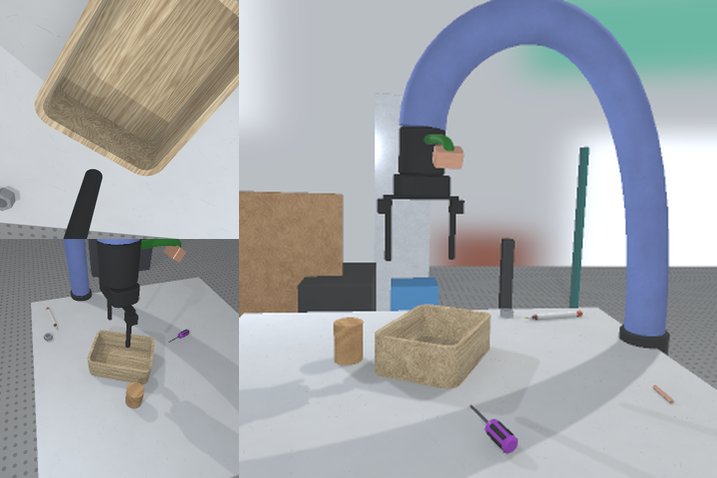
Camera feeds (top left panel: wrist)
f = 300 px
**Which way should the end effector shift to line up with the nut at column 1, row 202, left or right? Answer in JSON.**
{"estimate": "left"}

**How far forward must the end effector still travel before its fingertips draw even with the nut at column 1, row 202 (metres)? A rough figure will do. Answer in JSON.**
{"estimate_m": 0.15}

